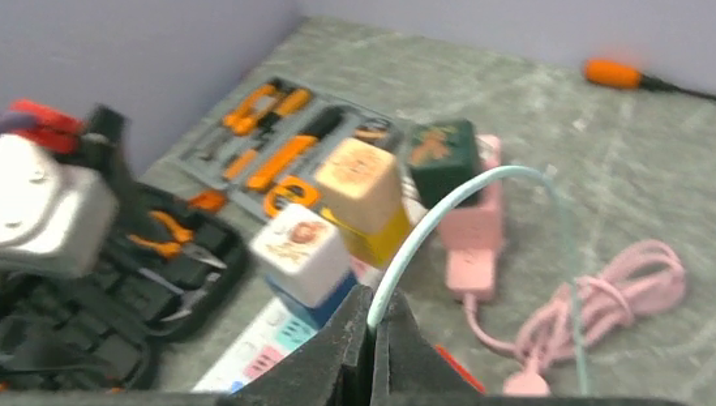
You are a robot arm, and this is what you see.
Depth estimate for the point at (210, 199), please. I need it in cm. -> 72.5 centimeters.
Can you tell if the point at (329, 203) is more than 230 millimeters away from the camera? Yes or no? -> Yes.
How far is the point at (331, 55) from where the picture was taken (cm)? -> 87.5 centimeters.
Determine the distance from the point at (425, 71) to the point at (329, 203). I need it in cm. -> 35.3 centimeters.
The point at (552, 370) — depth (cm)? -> 47.9 centimeters.
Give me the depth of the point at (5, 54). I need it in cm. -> 67.5 centimeters.
